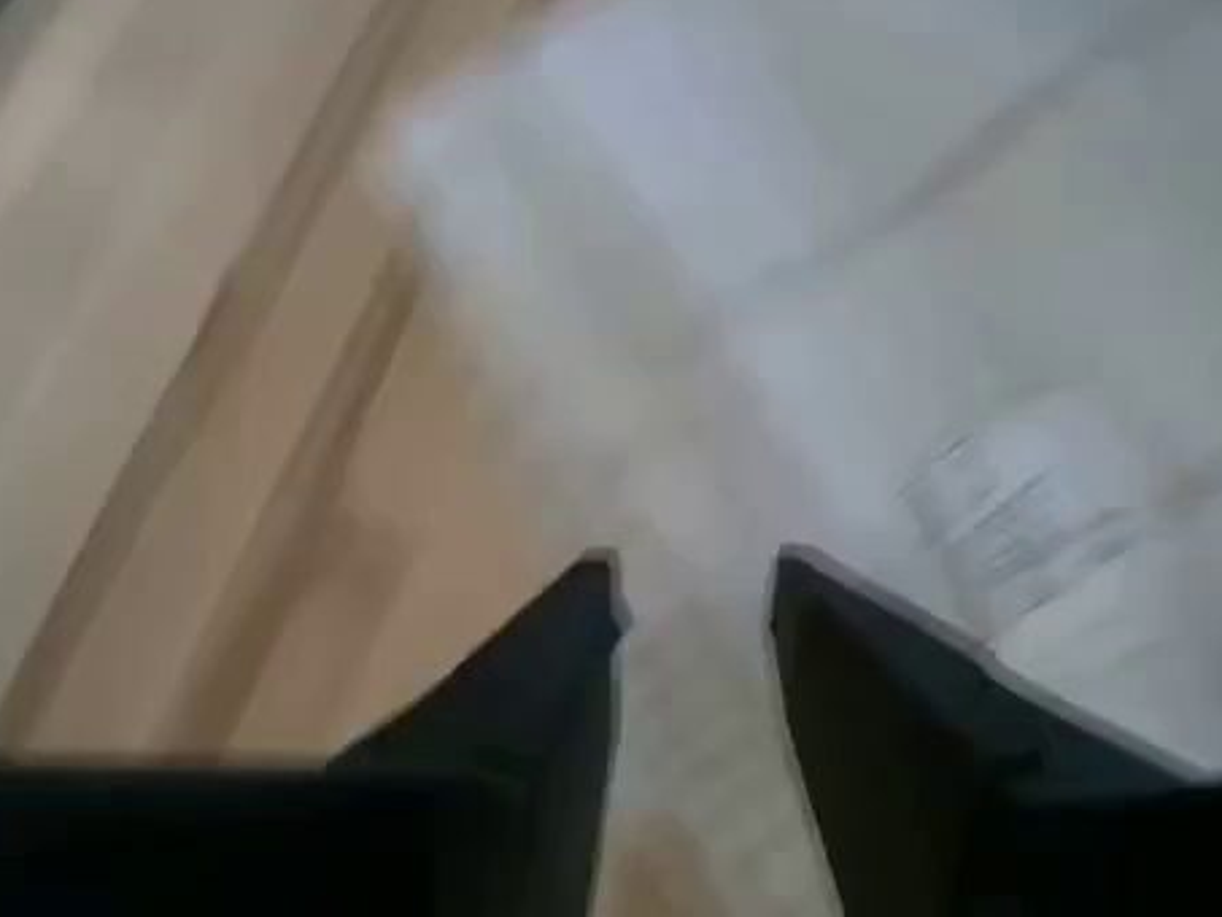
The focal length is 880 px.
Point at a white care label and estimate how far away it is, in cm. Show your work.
Location: (1026, 497)
Endpoints: (941, 559), (1126, 443)
Size in the image = sqrt((1126 - 941)^2 + (559 - 443)^2) = 218 px
Real size: about 4.8 cm
Depth = focal length * real size / size in the image = 880 * 4.8 / 218 = 19.4 cm
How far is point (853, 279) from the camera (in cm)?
21.9
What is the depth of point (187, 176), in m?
0.28
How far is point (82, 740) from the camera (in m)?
0.22
